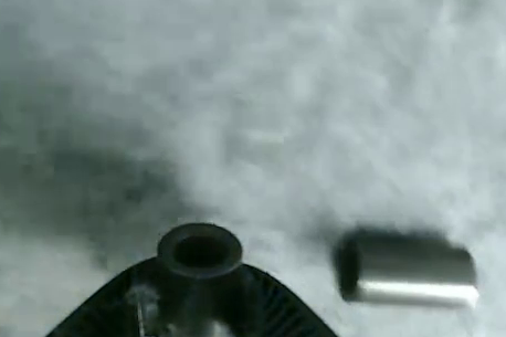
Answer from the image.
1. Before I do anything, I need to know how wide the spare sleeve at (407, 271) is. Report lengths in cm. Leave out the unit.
2
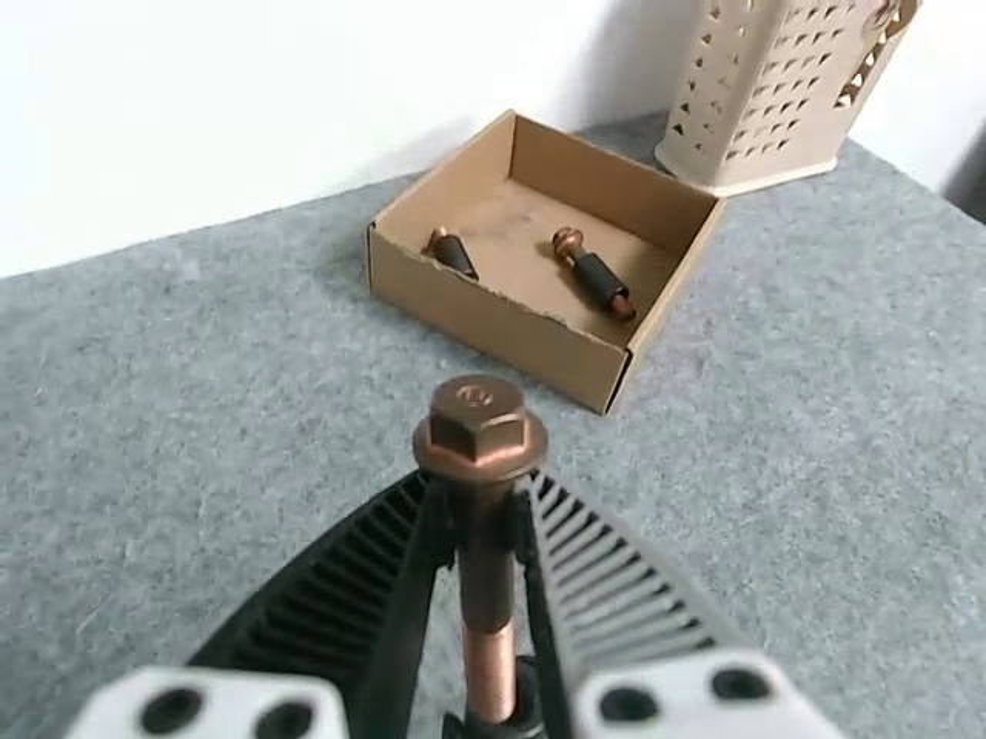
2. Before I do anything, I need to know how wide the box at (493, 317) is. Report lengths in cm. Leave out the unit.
15
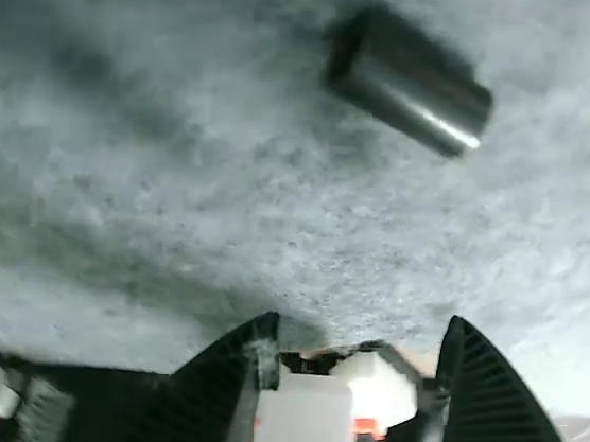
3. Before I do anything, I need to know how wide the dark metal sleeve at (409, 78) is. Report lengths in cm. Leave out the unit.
2
